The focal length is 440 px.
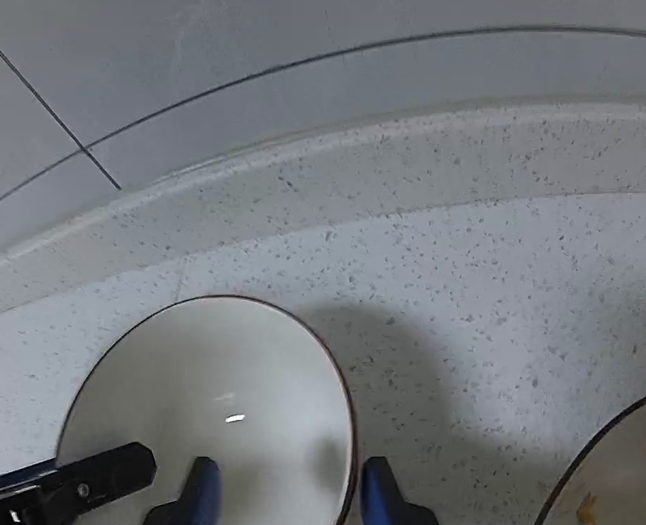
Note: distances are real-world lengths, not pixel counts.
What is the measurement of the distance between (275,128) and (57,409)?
22.2cm

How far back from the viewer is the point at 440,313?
0.662 ft

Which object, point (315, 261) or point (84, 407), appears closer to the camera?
point (84, 407)

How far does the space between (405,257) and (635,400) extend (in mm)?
136

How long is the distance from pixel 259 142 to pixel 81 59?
116 millimetres

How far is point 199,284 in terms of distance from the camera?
10.29 inches

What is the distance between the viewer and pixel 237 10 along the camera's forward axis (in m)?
0.186

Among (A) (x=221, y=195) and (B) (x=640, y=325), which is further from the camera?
(A) (x=221, y=195)

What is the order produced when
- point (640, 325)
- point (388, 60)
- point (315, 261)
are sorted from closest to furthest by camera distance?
point (640, 325) → point (388, 60) → point (315, 261)

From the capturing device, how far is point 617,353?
16.3cm

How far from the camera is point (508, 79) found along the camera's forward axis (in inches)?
7.98

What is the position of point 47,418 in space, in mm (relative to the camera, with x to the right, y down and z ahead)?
(-183, 95, 233)

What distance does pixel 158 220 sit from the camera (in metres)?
0.268

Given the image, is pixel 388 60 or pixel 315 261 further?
pixel 315 261

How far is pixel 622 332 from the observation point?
0.168 m

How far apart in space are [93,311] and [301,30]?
23.1cm

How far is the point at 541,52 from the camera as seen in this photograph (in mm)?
187

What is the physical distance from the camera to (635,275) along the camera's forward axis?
18.3 centimetres

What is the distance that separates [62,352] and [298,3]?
268 mm

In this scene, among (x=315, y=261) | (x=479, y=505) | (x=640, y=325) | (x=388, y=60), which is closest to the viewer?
(x=479, y=505)

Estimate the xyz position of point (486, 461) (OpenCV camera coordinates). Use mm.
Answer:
(68, 76, 153)

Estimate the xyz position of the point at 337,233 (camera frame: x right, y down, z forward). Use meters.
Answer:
(0.008, -0.017, 0.253)

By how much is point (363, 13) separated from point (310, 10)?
25 millimetres
